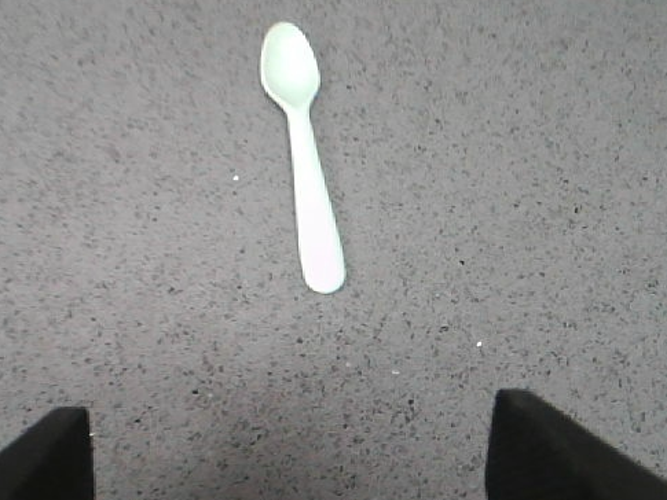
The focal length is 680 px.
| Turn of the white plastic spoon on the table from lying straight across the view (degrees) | 77° |
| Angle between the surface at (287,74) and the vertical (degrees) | 85° |
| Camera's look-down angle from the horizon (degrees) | 66° |
